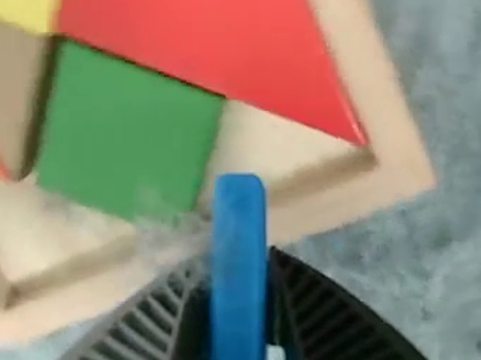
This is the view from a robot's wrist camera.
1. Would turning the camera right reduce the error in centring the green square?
no
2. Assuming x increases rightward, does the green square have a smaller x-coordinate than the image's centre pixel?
yes
